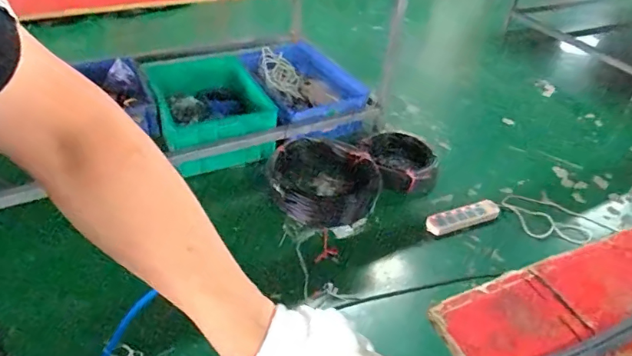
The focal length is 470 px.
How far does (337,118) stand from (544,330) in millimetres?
1530

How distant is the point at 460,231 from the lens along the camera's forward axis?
162.0cm

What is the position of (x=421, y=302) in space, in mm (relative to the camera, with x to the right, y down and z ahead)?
(322, 378, 1409)

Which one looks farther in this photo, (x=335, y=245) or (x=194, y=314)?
(x=335, y=245)

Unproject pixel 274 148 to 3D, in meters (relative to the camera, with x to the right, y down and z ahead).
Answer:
(-0.165, -0.115, 1.855)

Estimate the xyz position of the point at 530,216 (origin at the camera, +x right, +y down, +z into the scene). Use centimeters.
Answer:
(78.2, 14.1, 169.3)

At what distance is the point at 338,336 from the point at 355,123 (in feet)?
5.339

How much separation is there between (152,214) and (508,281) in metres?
0.400

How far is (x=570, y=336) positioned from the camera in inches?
19.29

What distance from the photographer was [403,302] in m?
1.425

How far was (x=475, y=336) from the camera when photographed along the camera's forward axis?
509 mm

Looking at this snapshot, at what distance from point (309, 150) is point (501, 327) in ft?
4.544

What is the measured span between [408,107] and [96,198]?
210.0 cm

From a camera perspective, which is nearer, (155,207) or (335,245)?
(155,207)

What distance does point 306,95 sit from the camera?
218.6cm

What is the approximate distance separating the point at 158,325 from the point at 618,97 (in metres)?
2.477

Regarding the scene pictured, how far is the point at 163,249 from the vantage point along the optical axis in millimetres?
384

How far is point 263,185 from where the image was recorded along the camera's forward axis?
177.0 centimetres

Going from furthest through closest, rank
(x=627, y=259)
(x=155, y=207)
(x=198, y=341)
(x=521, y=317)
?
1. (x=198, y=341)
2. (x=627, y=259)
3. (x=521, y=317)
4. (x=155, y=207)

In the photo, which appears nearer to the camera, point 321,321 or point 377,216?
point 321,321

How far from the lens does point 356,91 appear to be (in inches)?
82.96

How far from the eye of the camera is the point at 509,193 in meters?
1.811

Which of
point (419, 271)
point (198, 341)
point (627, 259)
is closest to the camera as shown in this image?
point (627, 259)
